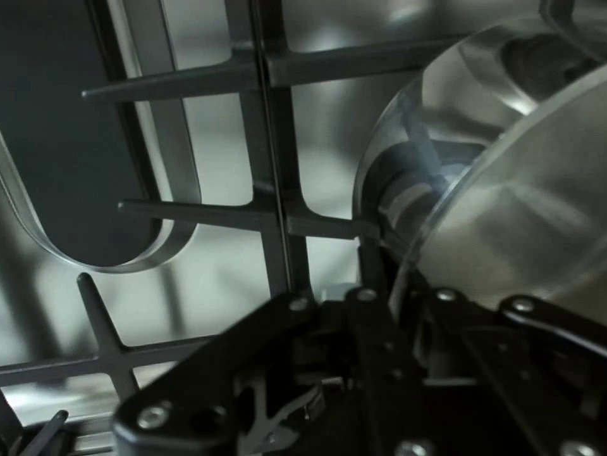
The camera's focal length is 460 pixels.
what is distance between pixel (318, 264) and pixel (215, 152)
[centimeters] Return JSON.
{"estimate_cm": 9.3}
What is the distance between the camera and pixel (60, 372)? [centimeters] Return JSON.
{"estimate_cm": 26.4}
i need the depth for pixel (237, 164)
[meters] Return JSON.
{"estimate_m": 0.290}
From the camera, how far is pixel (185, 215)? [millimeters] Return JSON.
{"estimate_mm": 227}
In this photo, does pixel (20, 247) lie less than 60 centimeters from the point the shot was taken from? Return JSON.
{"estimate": true}
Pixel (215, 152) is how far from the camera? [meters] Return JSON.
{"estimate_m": 0.285}
